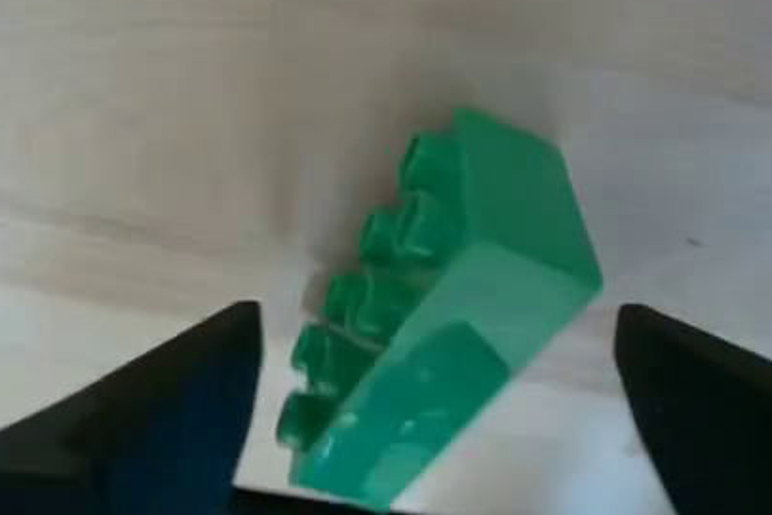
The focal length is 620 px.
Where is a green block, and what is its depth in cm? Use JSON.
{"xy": [476, 278], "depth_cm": 7.7}
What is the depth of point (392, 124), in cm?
10.3
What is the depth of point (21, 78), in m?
0.099
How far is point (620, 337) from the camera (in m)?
0.103
